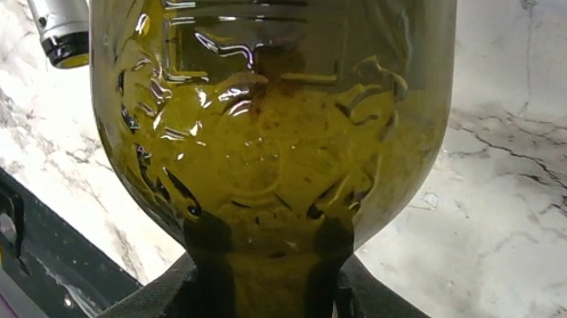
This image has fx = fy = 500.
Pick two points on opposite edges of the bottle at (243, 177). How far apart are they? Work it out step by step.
Physical span ≈ 5.9 cm
Edge pixels: (120, 177), (423, 177)
Span in the image = 423 − 120 = 303 px
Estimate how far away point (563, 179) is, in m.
0.174
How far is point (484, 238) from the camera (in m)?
0.197
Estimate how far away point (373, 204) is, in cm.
9.1
